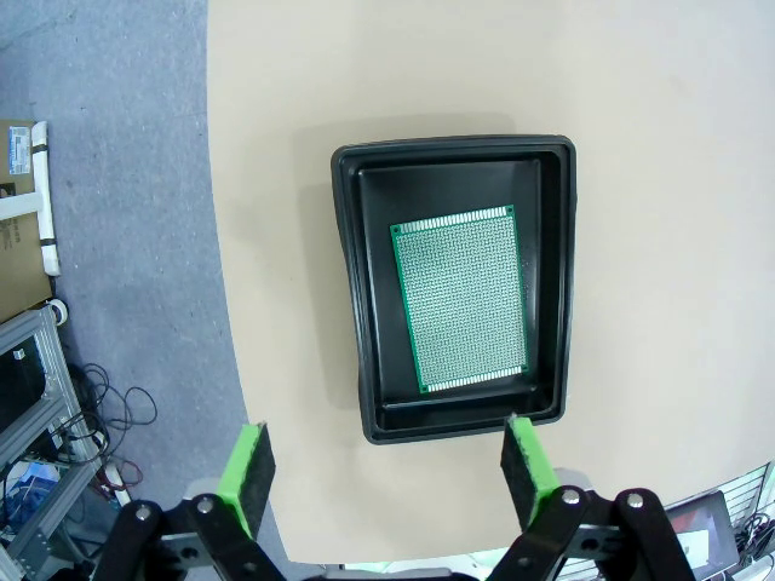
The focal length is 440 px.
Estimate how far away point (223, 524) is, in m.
0.09
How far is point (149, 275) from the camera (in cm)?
114.9
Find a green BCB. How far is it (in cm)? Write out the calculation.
Location: (460, 299)
Edge pixels: (405, 310), (522, 289)
Span in pixels = √((522 - 405)² + (310 - 289)²) = 119 px
Actual span ≈ 8.0 cm
Distance = focal length × actual span / span in pixels = 440 × 8.0 / 119 = 29.6 cm
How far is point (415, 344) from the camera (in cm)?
29.1
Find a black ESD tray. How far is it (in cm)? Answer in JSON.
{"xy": [359, 304], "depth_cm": 25.0}
